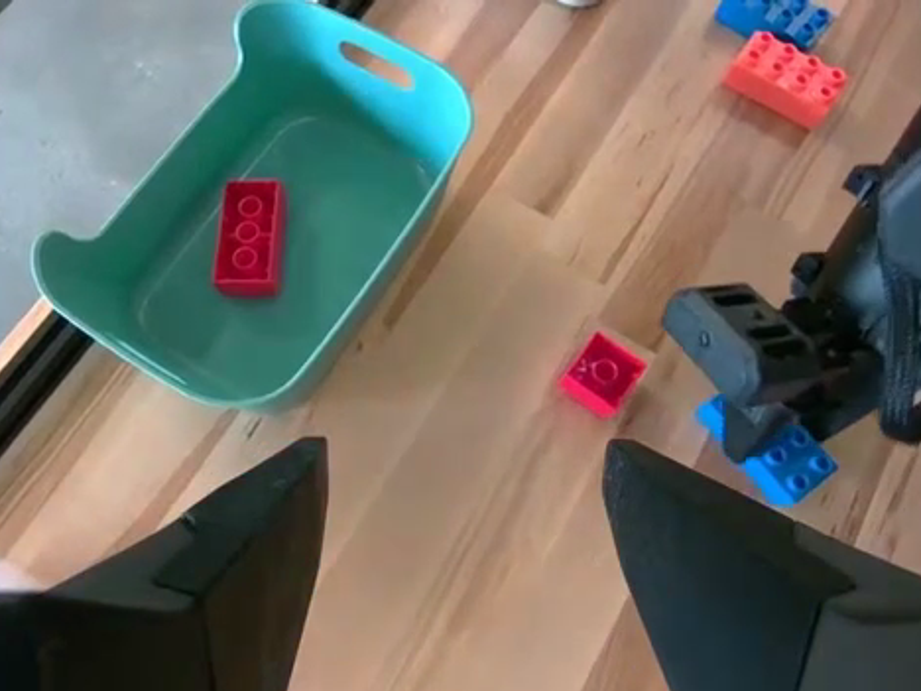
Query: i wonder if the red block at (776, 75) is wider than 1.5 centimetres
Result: Yes.
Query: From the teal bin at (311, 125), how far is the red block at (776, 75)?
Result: About 28.6 centimetres.
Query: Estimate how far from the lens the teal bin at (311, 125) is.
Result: About 39.3 centimetres.
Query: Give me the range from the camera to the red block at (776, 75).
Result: About 38.5 centimetres.
